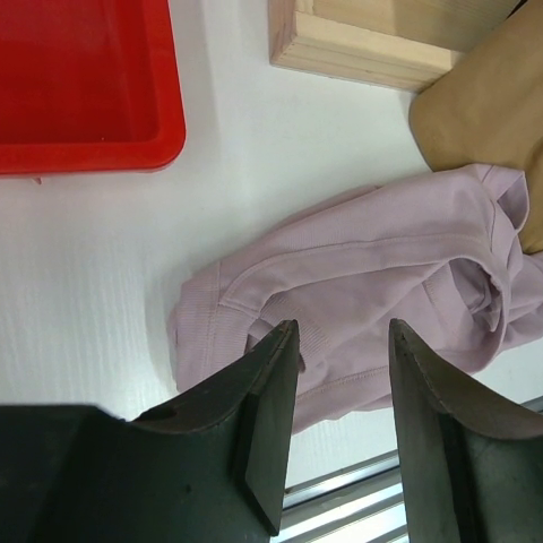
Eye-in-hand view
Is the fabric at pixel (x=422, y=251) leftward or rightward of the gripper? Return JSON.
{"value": "right"}
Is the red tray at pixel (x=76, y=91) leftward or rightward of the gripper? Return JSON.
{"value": "left"}
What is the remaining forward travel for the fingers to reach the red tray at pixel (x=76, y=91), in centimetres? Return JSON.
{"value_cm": 17.5}
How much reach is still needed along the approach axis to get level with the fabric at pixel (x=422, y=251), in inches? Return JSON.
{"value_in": 6.1}
